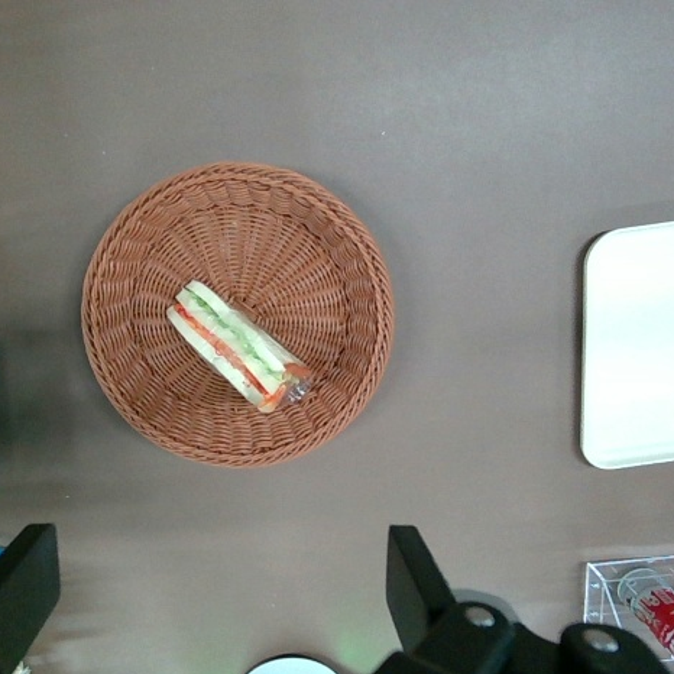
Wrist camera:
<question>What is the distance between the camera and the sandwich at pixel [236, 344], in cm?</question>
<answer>49.5cm</answer>
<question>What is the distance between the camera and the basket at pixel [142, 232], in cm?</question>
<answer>52.2cm</answer>
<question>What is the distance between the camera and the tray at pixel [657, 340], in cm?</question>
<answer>58.4cm</answer>
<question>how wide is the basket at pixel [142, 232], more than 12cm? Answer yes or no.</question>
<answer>yes</answer>
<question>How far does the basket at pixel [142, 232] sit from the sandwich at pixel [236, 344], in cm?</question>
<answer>14.1cm</answer>
